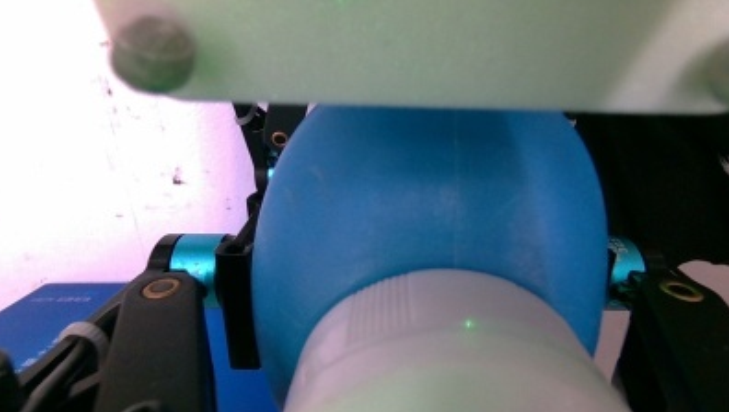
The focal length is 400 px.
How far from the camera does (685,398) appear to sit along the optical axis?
62mm

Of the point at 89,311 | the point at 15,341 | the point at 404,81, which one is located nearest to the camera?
the point at 404,81

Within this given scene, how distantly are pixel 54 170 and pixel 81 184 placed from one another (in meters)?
0.022

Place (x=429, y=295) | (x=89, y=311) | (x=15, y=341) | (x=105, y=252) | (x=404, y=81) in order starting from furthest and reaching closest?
(x=105, y=252) > (x=89, y=311) > (x=15, y=341) > (x=429, y=295) > (x=404, y=81)

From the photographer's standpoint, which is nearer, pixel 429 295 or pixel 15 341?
pixel 429 295

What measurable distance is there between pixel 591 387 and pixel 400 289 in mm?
30

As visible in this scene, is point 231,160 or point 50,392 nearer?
point 50,392

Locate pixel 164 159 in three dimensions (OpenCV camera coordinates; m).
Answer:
(-0.149, -0.035, 0.295)

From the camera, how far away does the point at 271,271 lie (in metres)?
0.082

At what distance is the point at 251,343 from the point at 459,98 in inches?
3.15

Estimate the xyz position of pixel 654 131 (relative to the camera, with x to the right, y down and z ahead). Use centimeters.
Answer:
(25.2, -6.5, 34.7)

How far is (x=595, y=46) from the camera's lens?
4.4 centimetres

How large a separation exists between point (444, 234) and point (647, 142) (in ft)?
1.204

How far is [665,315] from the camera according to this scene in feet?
0.252

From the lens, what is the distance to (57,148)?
0.293m

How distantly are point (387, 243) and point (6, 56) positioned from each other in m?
0.340

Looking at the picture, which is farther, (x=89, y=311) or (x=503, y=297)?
(x=89, y=311)

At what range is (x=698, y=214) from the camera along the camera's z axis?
1.134 feet

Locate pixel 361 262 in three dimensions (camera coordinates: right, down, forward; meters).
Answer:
(-0.001, 0.010, 0.074)

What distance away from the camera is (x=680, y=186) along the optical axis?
13.48 inches

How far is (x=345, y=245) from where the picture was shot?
7.5 cm

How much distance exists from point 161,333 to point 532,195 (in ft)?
0.237

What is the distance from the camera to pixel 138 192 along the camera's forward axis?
0.995 ft
